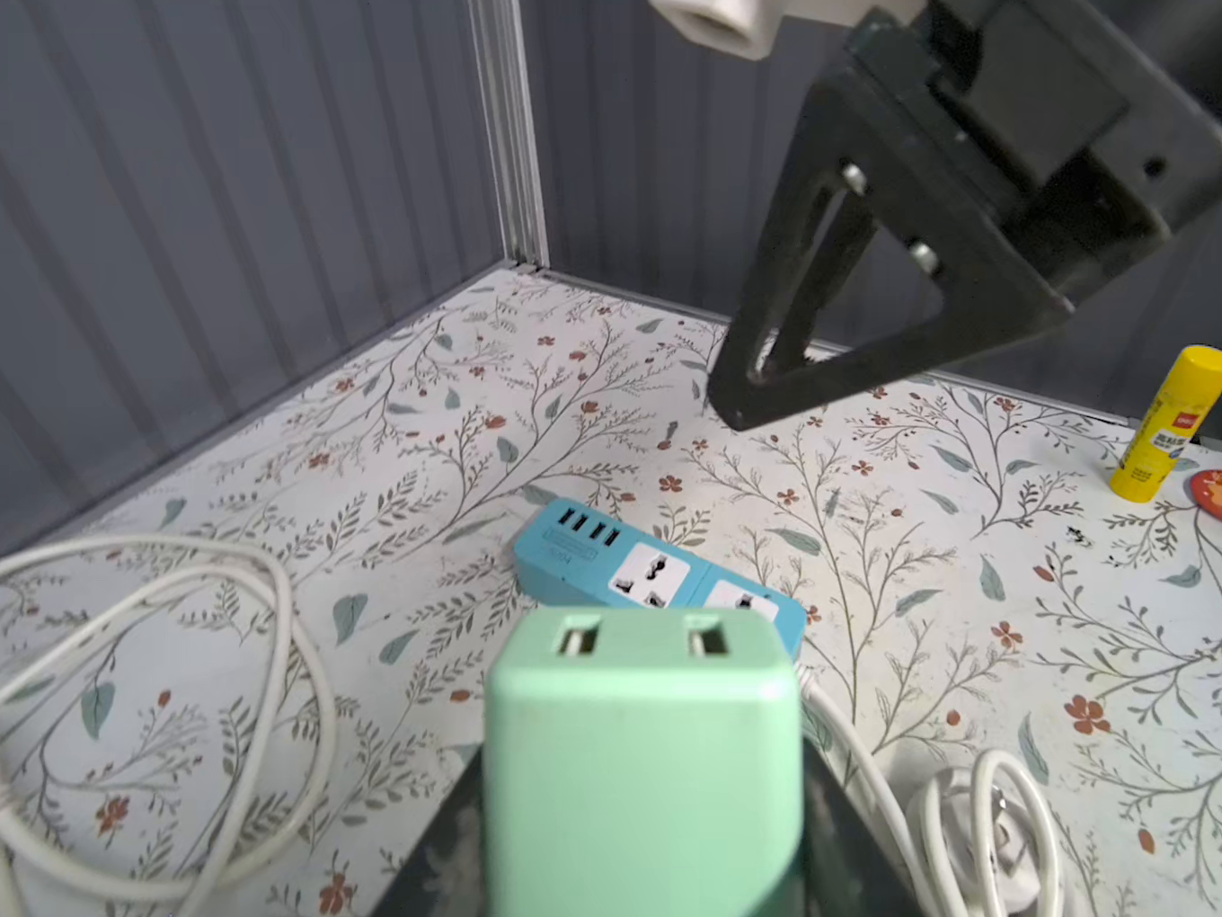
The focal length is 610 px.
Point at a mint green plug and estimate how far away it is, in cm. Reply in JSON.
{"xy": [644, 723], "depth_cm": 6.8}
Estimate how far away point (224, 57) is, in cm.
43.1
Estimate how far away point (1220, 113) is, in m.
0.109
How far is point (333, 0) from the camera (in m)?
0.487
